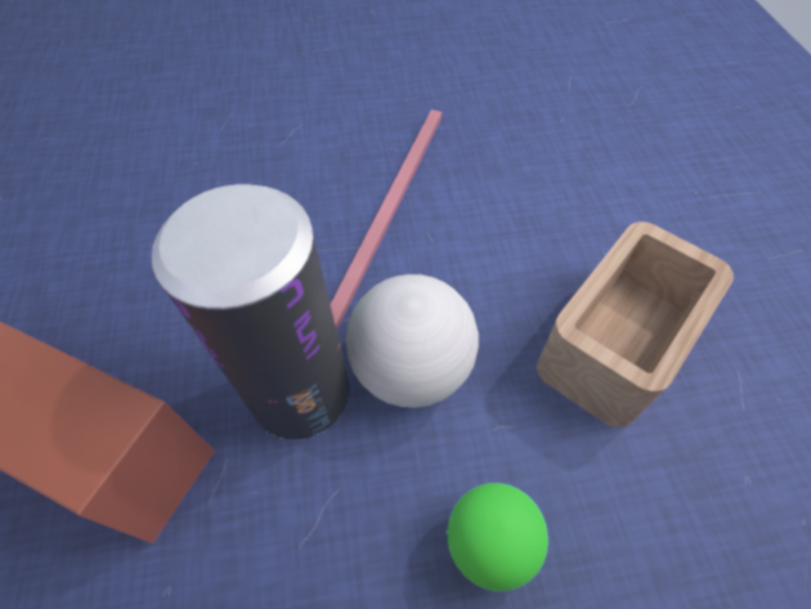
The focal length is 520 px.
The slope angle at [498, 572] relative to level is 50 deg.
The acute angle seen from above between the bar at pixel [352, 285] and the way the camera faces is 21 deg.
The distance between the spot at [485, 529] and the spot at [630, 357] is 13.5 cm.
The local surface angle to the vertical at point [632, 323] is 90 deg.
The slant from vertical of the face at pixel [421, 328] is 68 deg.
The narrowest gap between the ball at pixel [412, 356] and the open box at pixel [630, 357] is 3.7 cm.
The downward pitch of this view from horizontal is 57 deg.
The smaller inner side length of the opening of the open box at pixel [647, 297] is 4.1 cm.
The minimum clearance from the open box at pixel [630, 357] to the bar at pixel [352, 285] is 11.6 cm.
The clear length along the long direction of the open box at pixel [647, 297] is 7.7 cm.
